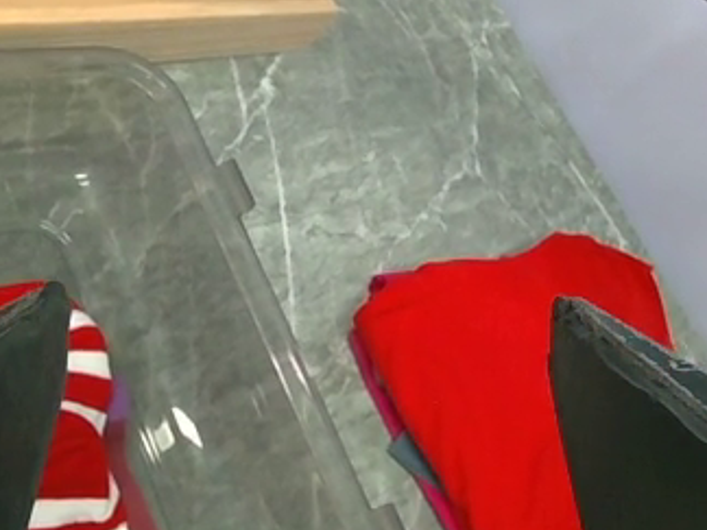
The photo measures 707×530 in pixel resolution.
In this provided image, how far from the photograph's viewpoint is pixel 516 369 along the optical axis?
625 mm

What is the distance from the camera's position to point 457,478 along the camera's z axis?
0.566m

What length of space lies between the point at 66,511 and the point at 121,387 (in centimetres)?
7.5

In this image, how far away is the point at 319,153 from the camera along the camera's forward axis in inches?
26.81

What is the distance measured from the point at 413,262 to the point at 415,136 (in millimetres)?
135

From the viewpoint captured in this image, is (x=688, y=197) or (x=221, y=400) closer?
(x=221, y=400)

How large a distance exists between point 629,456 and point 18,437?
3.39 inches

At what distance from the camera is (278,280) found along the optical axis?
0.602m

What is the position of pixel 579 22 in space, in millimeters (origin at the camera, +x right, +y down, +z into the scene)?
(244, -262, 911)

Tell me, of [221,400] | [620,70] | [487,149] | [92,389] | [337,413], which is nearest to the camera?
[92,389]

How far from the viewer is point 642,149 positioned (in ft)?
2.923

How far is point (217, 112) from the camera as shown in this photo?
0.639m

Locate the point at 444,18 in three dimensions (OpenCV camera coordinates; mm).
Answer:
(93, -255, 868)

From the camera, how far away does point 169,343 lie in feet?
1.749

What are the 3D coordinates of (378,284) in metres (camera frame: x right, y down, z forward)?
(0.018, 0.014, 0.634)

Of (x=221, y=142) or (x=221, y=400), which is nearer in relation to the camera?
(x=221, y=400)

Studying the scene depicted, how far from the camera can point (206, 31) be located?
623 millimetres

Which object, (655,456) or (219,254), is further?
(219,254)

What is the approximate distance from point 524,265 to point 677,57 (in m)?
0.316

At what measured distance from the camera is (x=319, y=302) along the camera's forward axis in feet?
2.013

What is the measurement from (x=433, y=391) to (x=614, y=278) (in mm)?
232

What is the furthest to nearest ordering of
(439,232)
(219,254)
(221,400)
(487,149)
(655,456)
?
(487,149)
(439,232)
(221,400)
(219,254)
(655,456)

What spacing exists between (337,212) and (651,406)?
56.7cm
